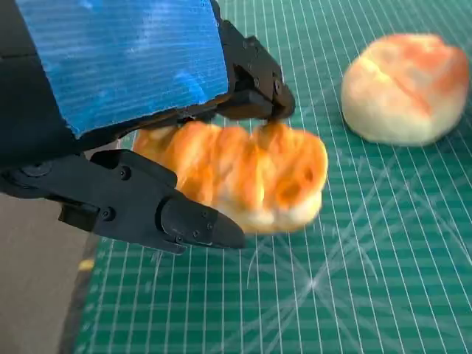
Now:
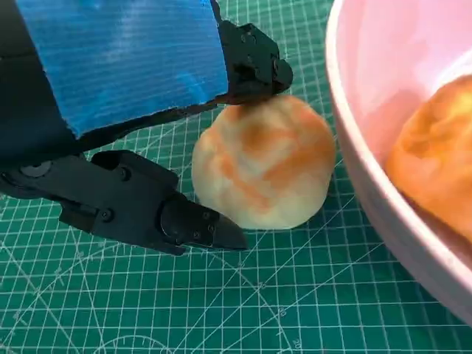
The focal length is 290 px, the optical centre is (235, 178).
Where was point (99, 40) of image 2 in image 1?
on the gripper
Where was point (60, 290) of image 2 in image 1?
hidden
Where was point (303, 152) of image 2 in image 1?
[459, 69]
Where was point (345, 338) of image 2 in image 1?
out of view
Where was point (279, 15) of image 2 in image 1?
out of view
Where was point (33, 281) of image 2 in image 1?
hidden
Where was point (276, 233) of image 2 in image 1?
[410, 148]
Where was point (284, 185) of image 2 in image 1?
[445, 93]
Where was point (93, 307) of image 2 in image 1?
hidden
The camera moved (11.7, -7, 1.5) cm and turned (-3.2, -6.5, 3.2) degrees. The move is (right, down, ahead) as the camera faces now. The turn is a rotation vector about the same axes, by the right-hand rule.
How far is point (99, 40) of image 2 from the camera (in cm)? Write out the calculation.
Match in image 1: it moves with the camera, so can't triangulate
Estimated depth ≈ 5.3 cm
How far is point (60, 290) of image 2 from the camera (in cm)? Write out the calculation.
Match in image 1: hidden, so can't triangulate
Estimated depth ≈ 17.5 cm
